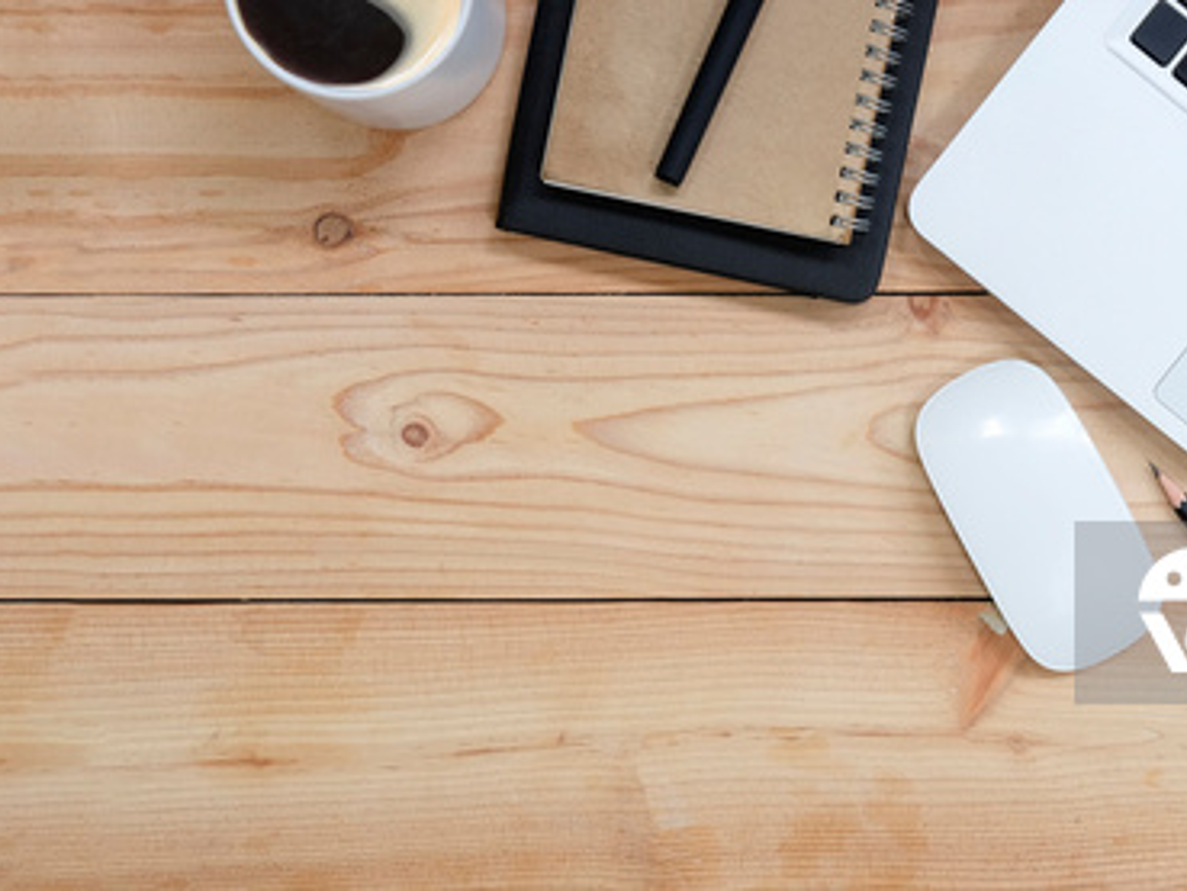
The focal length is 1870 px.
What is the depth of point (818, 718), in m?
0.696
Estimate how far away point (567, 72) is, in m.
0.672
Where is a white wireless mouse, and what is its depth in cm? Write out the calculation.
Position in the image: (1037, 513)
Endpoints: (966, 374), (1108, 657)
Size in pixels = sqrt((1108 - 966)^2 + (657 - 374)^2) = 317 px
Physical size: about 11.4 cm
Distance from the camera = focal length * physical size / size in pixels = 1870 * 11.4 / 317 = 67.2 cm
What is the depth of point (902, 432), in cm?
69.2
